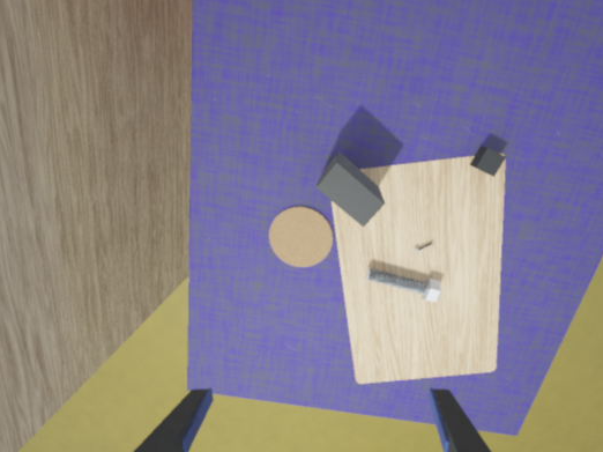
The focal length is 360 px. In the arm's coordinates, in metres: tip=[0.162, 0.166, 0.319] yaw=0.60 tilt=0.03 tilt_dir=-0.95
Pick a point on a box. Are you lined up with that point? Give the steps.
Box: at (350, 190)
Where the gripper would land: (340, 198)
Error right in the image ≈ 0.010 m
Error up in the image ≈ 0.010 m
Image right, in the arm's axes = (cos(yaw), sin(yaw)) = (cos(0.60), sin(0.60)) = (0.825, 0.565)
Image up, in the arm's axes = (-sin(yaw), cos(yaw)) = (-0.565, 0.825)
Move = error right × image right + error up × image up = 0.010 × (0.825, 0.565) + 0.010 × (-0.565, 0.825) = (0.003, 0.014) m
Target = tip + move = (0.162, 0.166) + (0.003, 0.014) = (0.165, 0.180) m
Distance to move = √(0.003² + 0.014²) = 0.014 m
Lined up (within 0.02 m)? 0.014 < 0.02, so yes
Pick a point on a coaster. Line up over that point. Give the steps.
Coaster: at (300, 236)
Where the gripper would land: (340, 198)
Error right in the image ≈ -0.061 m
Error up in the image ≈ -0.076 m
Image right, in the arm's axes = (cos(yaw), sin(yaw)) = (cos(0.60), sin(0.60)) = (0.825, 0.565)
Image up, in the arm's axes = (-sin(yaw), cos(yaw)) = (-0.565, 0.825)
Move = error right × image right + error up × image up = -0.061 × (0.825, 0.565) + (-0.076) × (-0.565, 0.825) = (-0.007, -0.097) m
Target = tip + move = (0.162, 0.166) + (-0.007, -0.097) = (0.155, 0.069) m
Distance to move = √((-0.007)² + (-0.097)²) = 0.097 m
Already lined up (within 0.02 m)? 0.097 ≥ 0.02, so no
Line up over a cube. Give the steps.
Cube: at (488, 161)
Where the gripper would land: (340, 198)
Error right in the image ≈ 0.185 m
Error up in the image ≈ 0.031 m
Image right, in the arm's axes = (cos(yaw), sin(yaw)) = (cos(0.60), sin(0.60)) = (0.825, 0.565)
Image up, in the arm's axes = (-sin(yaw), cos(yaw)) = (-0.565, 0.825)
Move = error right × image right + error up × image up = 0.185 × (0.825, 0.565) + 0.031 × (-0.565, 0.825) = (0.135, 0.130) m
Target = tip + move = (0.162, 0.166) + (0.135, 0.130) = (0.297, 0.296) m
Distance to move = √(0.135² + 0.130²) = 0.187 m
Already lined up (within 0.02 m)? 0.187 ≥ 0.02, so no
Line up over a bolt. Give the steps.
Bolt: at (406, 282)
Where the gripper would land: (340, 198)
Error right in the image ≈ 0.092 m
Error up in the image ≈ -0.142 m
Image right, in the arm's axes = (cos(yaw), sin(yaw)) = (cos(0.60), sin(0.60)) = (0.825, 0.565)
Image up, in the arm's axes = (-sin(yaw), cos(yaw)) = (-0.565, 0.825)
Move = error right × image right + error up × image up = 0.092 × (0.825, 0.565) + (-0.142) × (-0.565, 0.825) = (0.156, -0.065) m
Target = tip + move = (0.162, 0.166) + (0.156, -0.065) = (0.318, 0.101) m
Distance to move = √(0.156² + (-0.065)²) = 0.169 m
Already lined up (within 0.02 m)? 0.169 ≥ 0.02, so no
